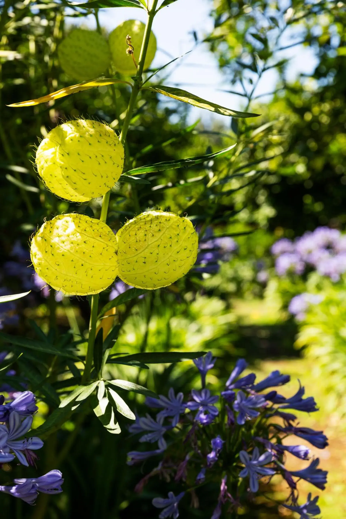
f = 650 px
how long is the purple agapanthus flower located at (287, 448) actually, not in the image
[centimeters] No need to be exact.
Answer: I'd put the purple agapanthus flower located at (287, 448) at 5 centimetres.
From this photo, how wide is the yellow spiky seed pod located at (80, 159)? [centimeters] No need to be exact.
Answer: About 5 centimetres, judging by the image.
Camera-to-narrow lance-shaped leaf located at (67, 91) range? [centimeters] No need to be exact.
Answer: I'd estimate 40 centimetres.
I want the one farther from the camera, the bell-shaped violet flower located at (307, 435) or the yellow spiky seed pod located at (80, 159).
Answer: The bell-shaped violet flower is the more distant one.
